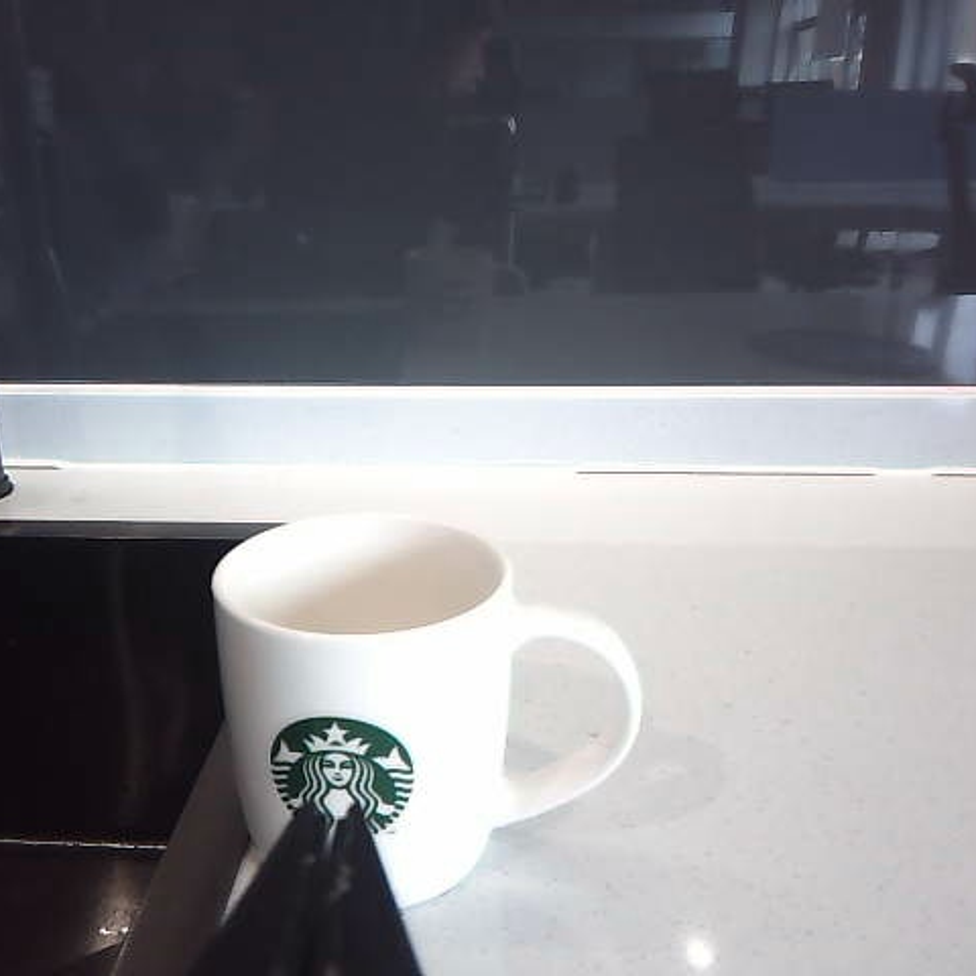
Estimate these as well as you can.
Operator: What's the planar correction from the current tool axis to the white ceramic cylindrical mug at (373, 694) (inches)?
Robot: left: 0.2 in / down: 3.2 in
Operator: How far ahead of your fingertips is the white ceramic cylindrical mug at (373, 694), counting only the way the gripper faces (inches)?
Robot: 4.2 in
